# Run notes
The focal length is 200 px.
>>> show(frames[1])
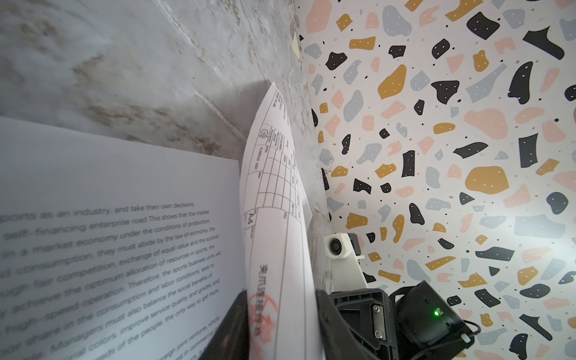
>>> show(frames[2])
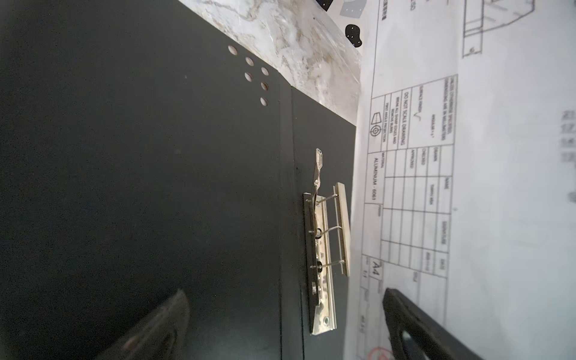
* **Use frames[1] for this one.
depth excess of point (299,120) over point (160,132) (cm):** 21
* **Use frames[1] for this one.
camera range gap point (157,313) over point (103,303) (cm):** 2
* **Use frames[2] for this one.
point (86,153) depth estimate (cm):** 9
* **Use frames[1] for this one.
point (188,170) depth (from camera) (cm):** 14
